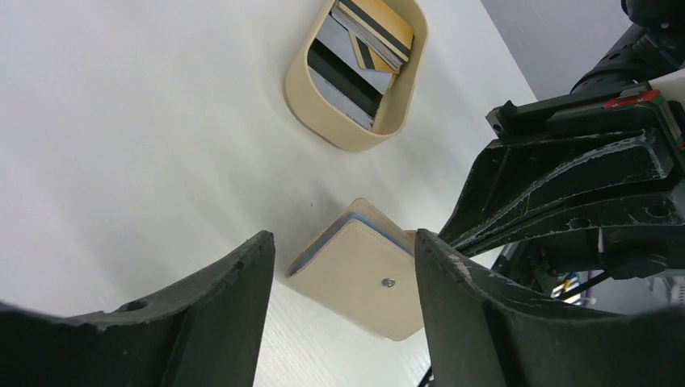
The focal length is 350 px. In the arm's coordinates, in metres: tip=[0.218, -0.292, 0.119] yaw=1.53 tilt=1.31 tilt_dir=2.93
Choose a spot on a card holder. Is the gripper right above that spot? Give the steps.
Card holder: pixel (353, 273)
Where the gripper would land: (257, 273)
Error right in the image ≈ 0.051 m
Error up in the image ≈ -0.002 m
Image right, in the arm's axes = (cos(yaw), sin(yaw)) = (cos(1.53), sin(1.53)) = (0.041, 0.999)
Image up, in the arm's axes = (-sin(yaw), cos(yaw)) = (-0.999, 0.041)
Move = error right × image right + error up × image up = 0.051 × (0.041, 0.999) + (-0.002) × (-0.999, 0.041) = (0.004, 0.051) m
New position = tip + move = (0.218, -0.292) + (0.004, 0.051) = (0.222, -0.241) m
Length of the move = √(0.004² + 0.051²) = 0.051 m
Lined up (within 0.02 m)? 0.051 ≥ 0.02, so no
